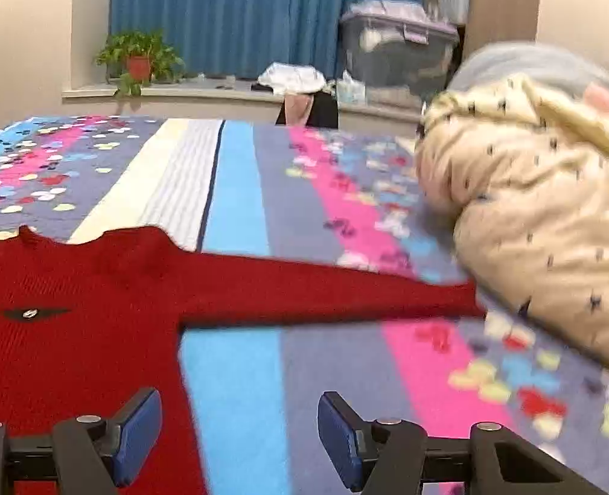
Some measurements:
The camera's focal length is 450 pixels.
Looking at this photo, is the point at <419, 212> farther from the camera than the point at <375, 146>?
nope
Is the distance from the camera to the bunched cream quilt at <577, 226> smaller than the distance from the camera to the small dark chest logo at <33, 312>?
nope
How far off is the potted plant at <137, 57> from whoever took this picture? Reply in plain English.
It's 1997mm away.
camera distance: the storage box at <397, 51> less than the point at <302, 214>?
nope
